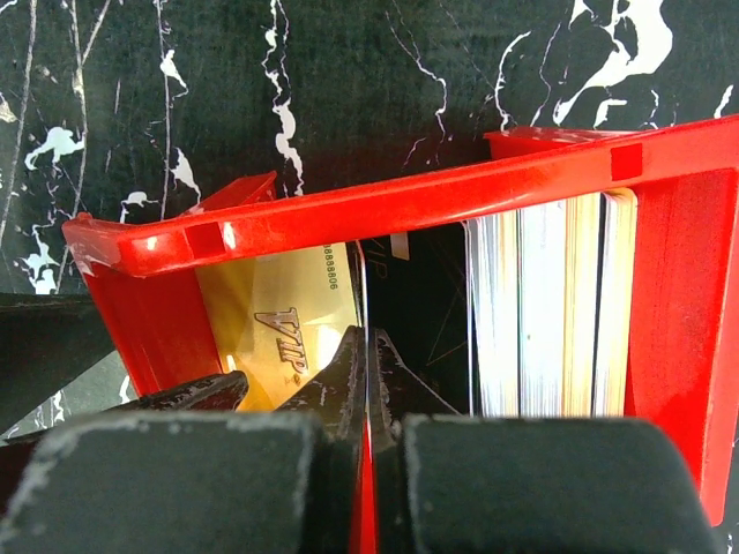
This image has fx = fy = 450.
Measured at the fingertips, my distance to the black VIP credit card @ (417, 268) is 0.03 m.
